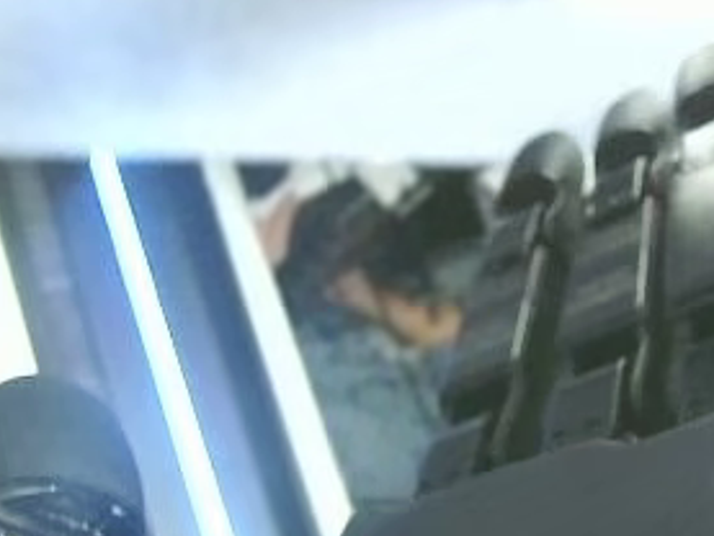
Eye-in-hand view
Could you estimate how far pixel x=274, y=457 is from the camera?
(A) 0.117 m (B) 0.201 m (C) 0.346 m (D) 0.596 m
Answer:
(D) 0.596 m
I want to know how far pixel x=514, y=68 is from pixel x=354, y=68.
(A) 0.111 m (B) 0.074 m
Answer:
(B) 0.074 m
How far away from the viewer does pixel x=271, y=37 sit?
(A) 0.407 m (B) 0.274 m
Answer:
(B) 0.274 m
Work out which of pixel x=354, y=68 and pixel x=300, y=485 is closer to the camera.
(A) pixel x=300, y=485 (B) pixel x=354, y=68
Answer:
(B) pixel x=354, y=68
Tell me the distance from the viewpoint to pixel x=42, y=73.
(A) 0.258 m (B) 0.369 m
Answer:
(A) 0.258 m
Is pixel x=514, y=68 nearer to the point the photo was taken from than pixel x=364, y=24?
(A) No (B) Yes
Answer:
(A) No
Compute the norm of the vector from pixel x=274, y=457 to pixel x=300, y=485.
(A) 0.027 m (B) 0.013 m (C) 0.003 m (D) 0.007 m
Answer:
(A) 0.027 m
Estimate how far pixel x=271, y=37 lies from pixel x=42, y=73 in the physical scene.
(A) 0.114 m (B) 0.063 m
Answer:
(B) 0.063 m
